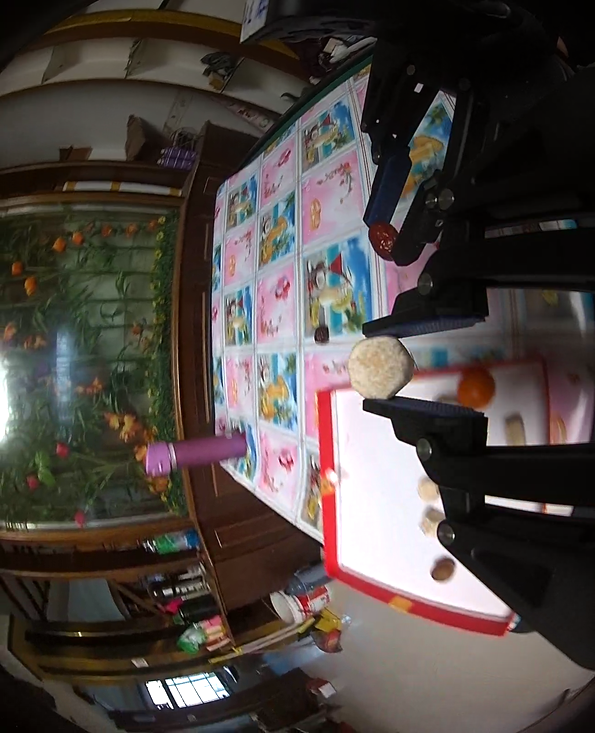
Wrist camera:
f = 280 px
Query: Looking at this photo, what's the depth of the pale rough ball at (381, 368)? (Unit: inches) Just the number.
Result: 4.0
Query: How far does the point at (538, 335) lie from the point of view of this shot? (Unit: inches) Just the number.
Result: 6.4
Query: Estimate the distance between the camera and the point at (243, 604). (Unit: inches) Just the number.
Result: 47.5
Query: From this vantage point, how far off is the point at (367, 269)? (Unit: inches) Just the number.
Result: 12.2
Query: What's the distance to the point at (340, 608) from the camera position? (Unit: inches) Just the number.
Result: 54.6
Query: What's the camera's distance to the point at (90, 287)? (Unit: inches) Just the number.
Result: 43.1
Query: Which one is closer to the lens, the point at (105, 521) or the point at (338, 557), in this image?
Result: point at (338, 557)
